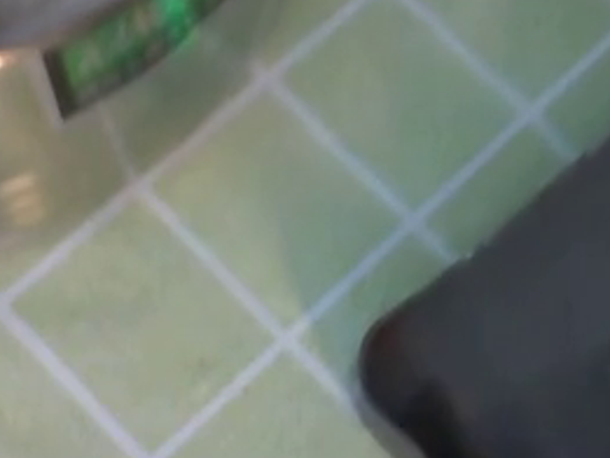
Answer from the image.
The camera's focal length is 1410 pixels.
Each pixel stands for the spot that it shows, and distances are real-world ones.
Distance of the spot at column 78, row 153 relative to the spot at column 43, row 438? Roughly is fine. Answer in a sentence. Going straight from the spot at column 43, row 438 to the spot at column 78, row 153 covers 7cm.
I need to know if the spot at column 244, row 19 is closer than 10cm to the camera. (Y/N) N
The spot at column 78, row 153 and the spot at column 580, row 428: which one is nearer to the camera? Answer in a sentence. Between the spot at column 580, row 428 and the spot at column 78, row 153, the nearer to the camera turns out to be the spot at column 78, row 153.
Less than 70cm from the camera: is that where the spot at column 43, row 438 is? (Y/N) Y
